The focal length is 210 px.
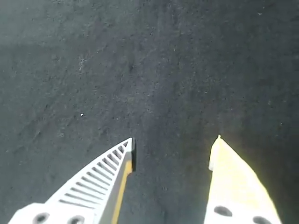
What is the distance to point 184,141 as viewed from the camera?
0.586 ft

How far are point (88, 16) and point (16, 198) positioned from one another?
0.216m

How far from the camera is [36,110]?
238 millimetres

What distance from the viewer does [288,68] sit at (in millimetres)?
172

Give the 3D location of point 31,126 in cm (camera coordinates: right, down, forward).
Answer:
(-12.9, 1.6, 23.3)

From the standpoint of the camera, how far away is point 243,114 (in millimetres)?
171

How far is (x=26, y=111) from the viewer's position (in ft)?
0.791

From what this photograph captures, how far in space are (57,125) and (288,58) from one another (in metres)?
0.225

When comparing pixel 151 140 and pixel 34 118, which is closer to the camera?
pixel 151 140

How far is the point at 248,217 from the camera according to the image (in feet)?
0.237

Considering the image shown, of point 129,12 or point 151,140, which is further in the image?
point 129,12

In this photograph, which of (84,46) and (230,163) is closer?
(230,163)

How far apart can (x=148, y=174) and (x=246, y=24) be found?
162mm

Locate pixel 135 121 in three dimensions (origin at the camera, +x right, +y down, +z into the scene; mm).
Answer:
(-13, 10, 198)

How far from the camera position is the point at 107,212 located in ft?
0.271

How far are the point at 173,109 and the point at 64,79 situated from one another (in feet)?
0.431

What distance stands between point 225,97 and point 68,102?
15.9 centimetres

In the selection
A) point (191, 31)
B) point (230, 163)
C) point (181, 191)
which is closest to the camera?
point (230, 163)

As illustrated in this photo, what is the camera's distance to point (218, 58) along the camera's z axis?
19.2 cm

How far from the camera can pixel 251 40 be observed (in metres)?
0.188

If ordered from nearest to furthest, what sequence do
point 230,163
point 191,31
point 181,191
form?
point 230,163, point 181,191, point 191,31

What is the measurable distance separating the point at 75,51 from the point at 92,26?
0.036 metres

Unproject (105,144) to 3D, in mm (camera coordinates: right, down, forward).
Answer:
(-41, 31, 200)
